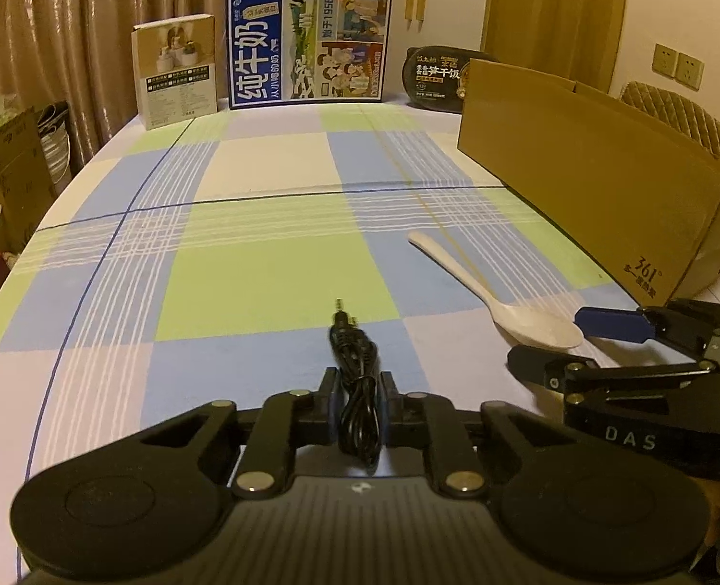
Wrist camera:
<question>Can you estimate how far the surface at (114, 365) is from the dark round container at pixel (435, 78)?
A) 63.3 centimeters B) 111.4 centimeters</question>
<answer>A)</answer>
<question>Kindly provide the distance between the surface at (446, 569) and the surface at (591, 195).
A) 61.0 centimeters B) 31.0 centimeters</question>
<answer>B)</answer>
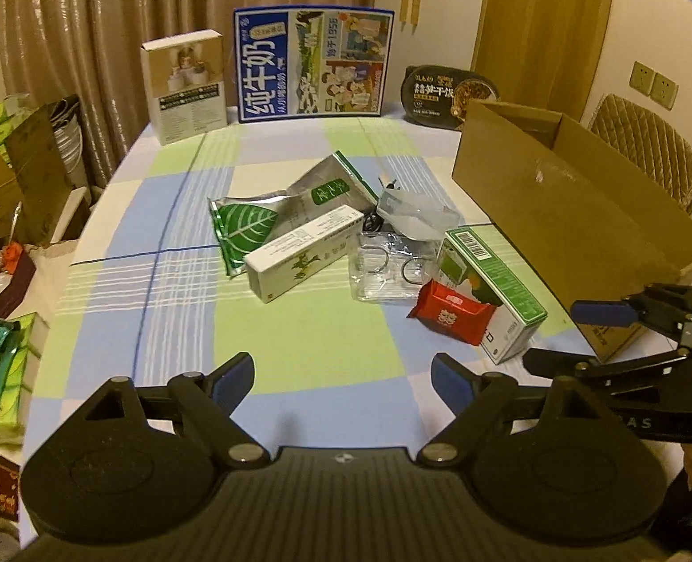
<question>Can you estimate how far the surface at (178, 198) is from the black food tray at pixel (448, 95)?
A) 116.2 centimeters B) 51.4 centimeters C) 174.8 centimeters D) 77.3 centimeters</question>
<answer>B)</answer>
<question>Kindly provide the distance between the surface at (506, 108) and the beige box at pixel (188, 86).
A) 101.1 centimeters B) 206.0 centimeters C) 419.8 centimeters D) 49.6 centimeters</question>
<answer>D)</answer>
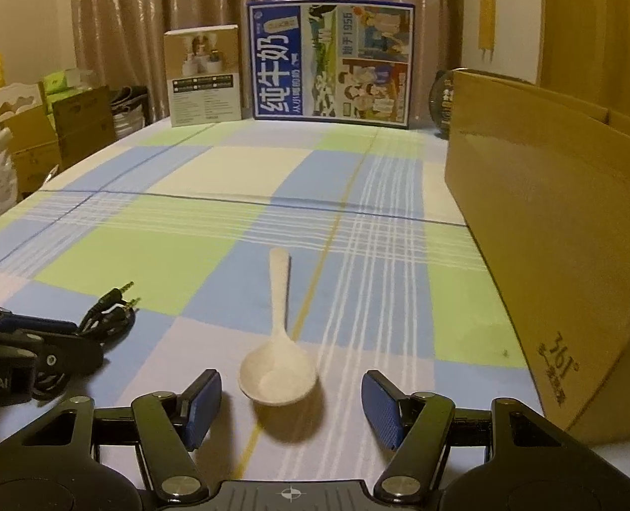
<question>Can you estimate how far the small product box at pixel (204, 74) is from the long open cardboard box at pixel (558, 222)?
A) 39.8 centimeters B) 143.7 centimeters C) 61.1 centimeters D) 93.7 centimeters</question>
<answer>C)</answer>
<question>Kindly provide the distance between the surface at (481, 329) and the blue milk carton box at pixel (329, 62).
A) 107.3 centimeters B) 220.0 centimeters C) 52.3 centimeters</question>
<answer>C)</answer>
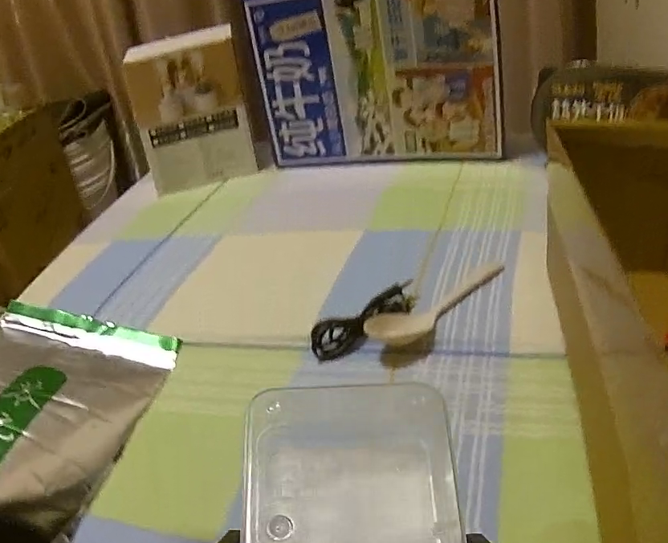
<question>Can you estimate how far the open brown cardboard box at pixel (622, 409) is from the surface at (0, 251)?
A) 363.7 centimeters B) 124.9 centimeters C) 73.2 centimeters D) 213.2 centimeters</question>
<answer>B)</answer>
<question>Kindly provide the distance between the surface at (567, 26) and the surface at (103, 69).
A) 246.0 centimeters B) 127.1 centimeters</question>
<answer>B)</answer>
